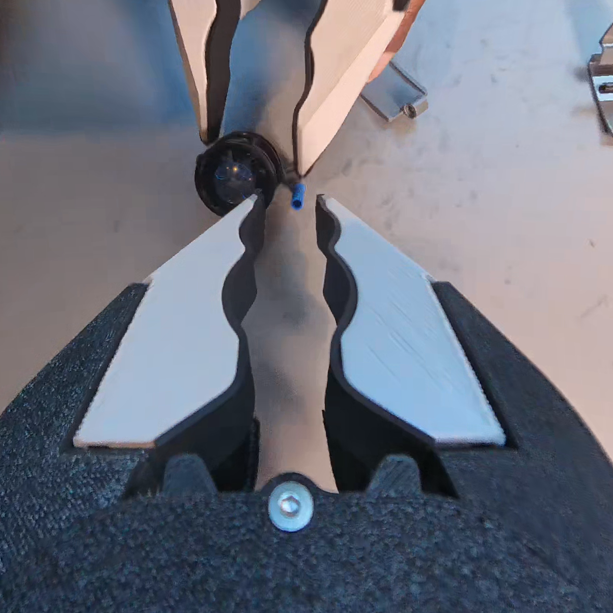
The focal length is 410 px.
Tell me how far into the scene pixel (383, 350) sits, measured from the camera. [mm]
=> 81 millimeters.
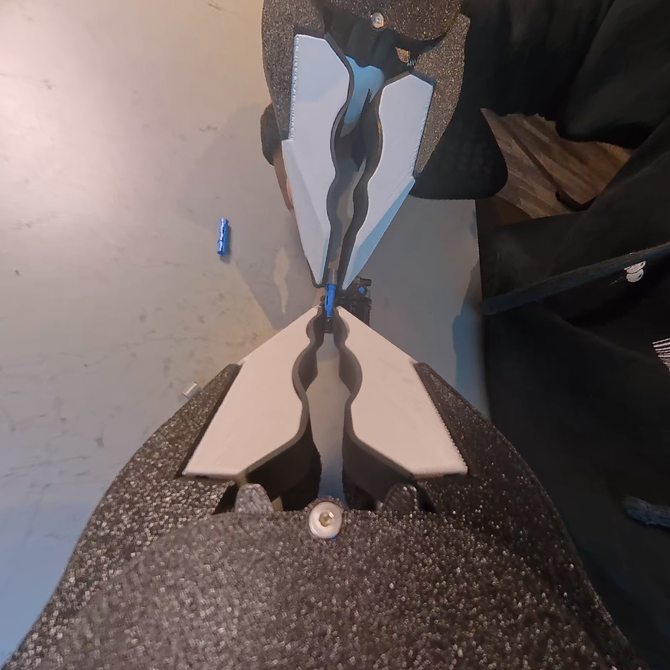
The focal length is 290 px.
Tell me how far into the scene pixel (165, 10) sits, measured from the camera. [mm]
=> 210 millimeters.
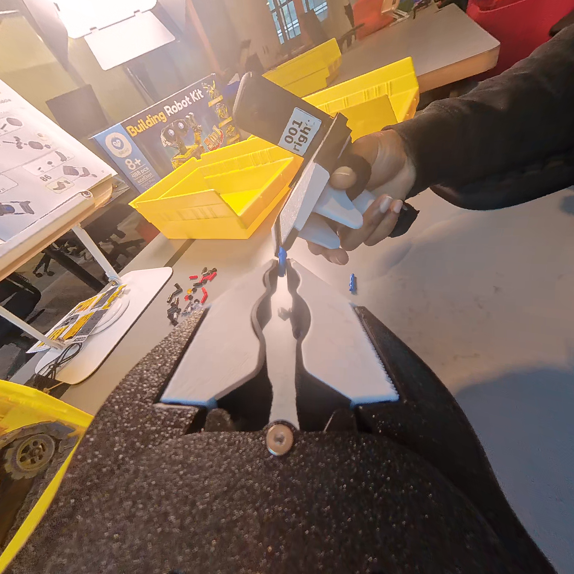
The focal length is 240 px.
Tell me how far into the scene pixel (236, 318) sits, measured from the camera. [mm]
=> 91 millimeters.
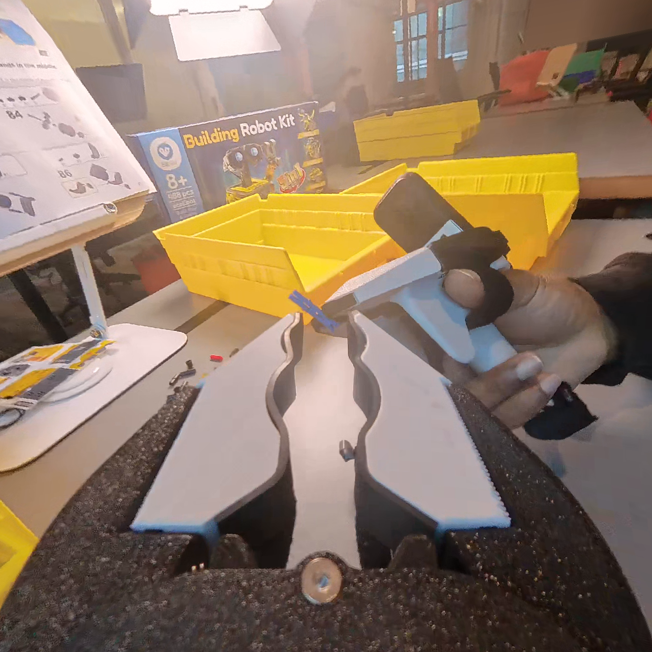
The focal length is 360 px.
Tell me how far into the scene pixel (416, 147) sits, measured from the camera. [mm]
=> 971 millimeters.
